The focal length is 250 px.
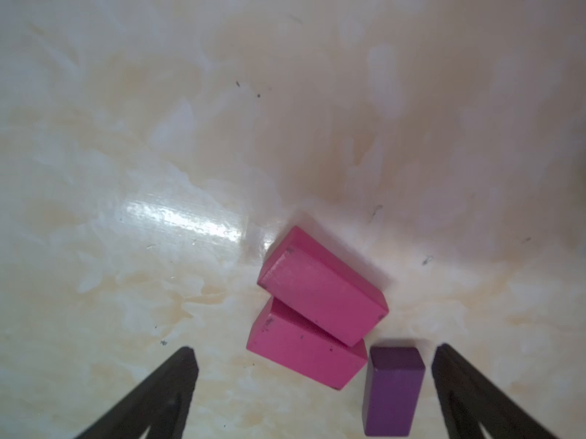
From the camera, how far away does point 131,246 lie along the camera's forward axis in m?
0.130

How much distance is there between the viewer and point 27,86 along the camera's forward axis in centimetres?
10.6

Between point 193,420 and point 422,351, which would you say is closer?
point 422,351

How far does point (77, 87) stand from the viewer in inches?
4.11

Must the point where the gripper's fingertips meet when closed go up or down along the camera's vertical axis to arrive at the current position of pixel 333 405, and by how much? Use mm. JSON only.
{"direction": "down", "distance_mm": 69}

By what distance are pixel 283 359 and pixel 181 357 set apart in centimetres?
6.0

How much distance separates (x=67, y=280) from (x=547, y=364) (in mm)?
284

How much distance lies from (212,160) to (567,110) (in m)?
0.149

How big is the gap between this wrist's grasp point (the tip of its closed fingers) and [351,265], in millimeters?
48

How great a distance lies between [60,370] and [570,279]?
30.5cm

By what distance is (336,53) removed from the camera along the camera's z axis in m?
0.092

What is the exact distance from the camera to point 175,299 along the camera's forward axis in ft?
0.463

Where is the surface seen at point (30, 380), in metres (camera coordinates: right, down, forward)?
(-0.171, 0.099, 0.174)

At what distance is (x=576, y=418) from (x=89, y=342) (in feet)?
1.074

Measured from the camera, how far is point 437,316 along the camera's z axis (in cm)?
13.4

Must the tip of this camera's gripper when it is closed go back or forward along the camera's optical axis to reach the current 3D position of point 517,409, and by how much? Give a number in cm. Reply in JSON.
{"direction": "back", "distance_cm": 3.5}

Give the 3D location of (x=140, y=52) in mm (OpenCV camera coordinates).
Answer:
(-57, -59, 98)

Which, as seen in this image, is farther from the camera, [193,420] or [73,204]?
[193,420]

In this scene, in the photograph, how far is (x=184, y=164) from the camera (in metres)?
0.113

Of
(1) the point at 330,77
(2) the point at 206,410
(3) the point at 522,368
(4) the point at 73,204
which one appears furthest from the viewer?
(2) the point at 206,410

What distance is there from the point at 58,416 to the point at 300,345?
0.193 m

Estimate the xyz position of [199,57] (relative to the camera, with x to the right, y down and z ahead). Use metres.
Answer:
(-0.035, -0.057, 0.097)

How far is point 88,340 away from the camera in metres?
0.157

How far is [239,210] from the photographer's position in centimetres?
11.9

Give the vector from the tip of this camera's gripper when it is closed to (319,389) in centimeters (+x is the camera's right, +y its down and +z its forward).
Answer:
(1.0, 5.4, 6.7)

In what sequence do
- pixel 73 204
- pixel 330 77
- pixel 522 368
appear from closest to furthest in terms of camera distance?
1. pixel 330 77
2. pixel 73 204
3. pixel 522 368

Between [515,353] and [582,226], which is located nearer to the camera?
[582,226]
